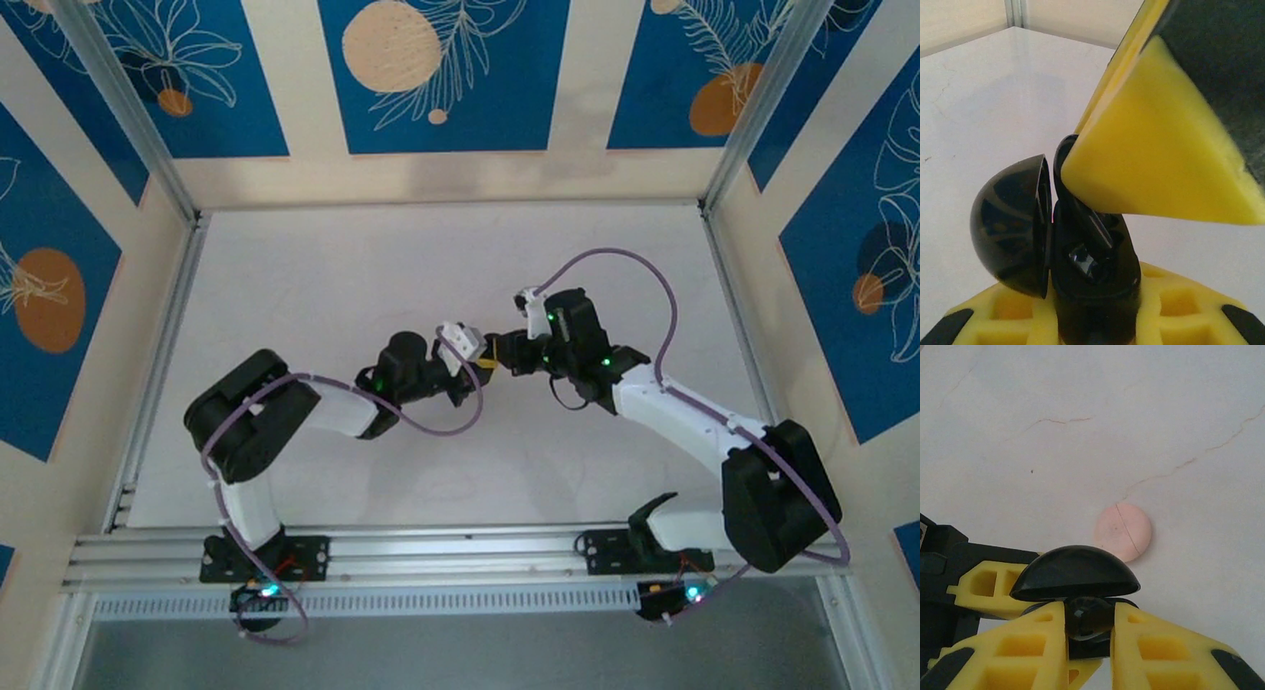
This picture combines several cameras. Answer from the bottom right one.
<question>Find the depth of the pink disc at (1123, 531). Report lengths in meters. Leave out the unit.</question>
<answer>0.222</answer>
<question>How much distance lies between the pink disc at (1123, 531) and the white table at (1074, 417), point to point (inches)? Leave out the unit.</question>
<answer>6.3</answer>
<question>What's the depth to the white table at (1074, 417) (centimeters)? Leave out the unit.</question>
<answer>31.5</answer>
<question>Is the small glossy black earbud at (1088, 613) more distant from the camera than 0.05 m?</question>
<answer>yes</answer>
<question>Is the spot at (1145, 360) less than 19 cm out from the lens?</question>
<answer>no</answer>
